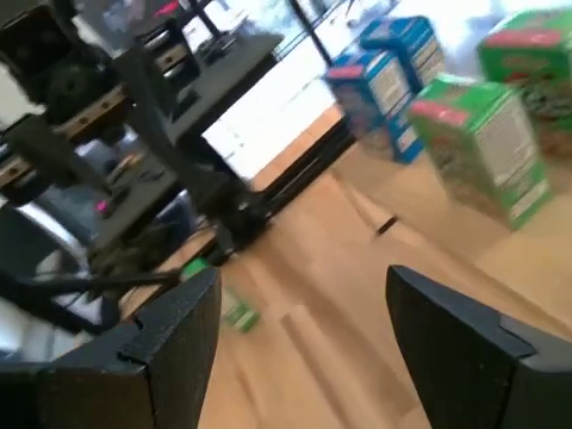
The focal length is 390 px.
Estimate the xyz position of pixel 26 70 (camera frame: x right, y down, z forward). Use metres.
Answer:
(-0.179, -0.099, 0.257)

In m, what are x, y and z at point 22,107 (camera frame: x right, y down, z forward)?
(-1.918, -0.774, 2.704)

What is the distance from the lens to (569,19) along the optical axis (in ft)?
0.851

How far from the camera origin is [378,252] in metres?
0.587

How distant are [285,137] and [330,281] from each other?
2300 mm

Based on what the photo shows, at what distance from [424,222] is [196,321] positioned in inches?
13.43

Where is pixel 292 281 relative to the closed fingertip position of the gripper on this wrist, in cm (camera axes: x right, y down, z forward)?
(0.4, 9.5, 54.1)

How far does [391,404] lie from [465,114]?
332 mm

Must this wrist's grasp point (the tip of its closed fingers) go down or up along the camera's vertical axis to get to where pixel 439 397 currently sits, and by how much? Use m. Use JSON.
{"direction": "down", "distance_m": 0.019}

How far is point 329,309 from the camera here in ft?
1.875

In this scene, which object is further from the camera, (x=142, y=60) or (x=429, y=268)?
(x=429, y=268)

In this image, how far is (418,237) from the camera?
0.562 meters

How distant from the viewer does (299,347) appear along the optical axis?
55.9cm

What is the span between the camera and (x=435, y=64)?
0.404m

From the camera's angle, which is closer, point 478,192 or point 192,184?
point 478,192

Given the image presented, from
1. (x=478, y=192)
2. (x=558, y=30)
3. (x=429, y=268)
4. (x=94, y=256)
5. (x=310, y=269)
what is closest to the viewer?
(x=558, y=30)

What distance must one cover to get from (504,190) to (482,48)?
0.369ft

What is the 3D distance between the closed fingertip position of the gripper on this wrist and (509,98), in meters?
0.223

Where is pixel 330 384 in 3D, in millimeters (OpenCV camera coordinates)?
(57, 217, 494)

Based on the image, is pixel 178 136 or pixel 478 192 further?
pixel 178 136

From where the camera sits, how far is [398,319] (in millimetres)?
97

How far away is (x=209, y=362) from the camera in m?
0.094

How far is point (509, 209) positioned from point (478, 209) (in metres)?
0.041

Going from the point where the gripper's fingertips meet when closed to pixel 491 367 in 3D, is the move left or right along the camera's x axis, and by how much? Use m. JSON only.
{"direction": "right", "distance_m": 0.027}

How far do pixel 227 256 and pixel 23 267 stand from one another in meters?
3.425

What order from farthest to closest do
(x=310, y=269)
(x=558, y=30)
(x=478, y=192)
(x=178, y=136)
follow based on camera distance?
(x=178, y=136) > (x=310, y=269) > (x=478, y=192) > (x=558, y=30)

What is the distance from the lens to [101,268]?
1.544m
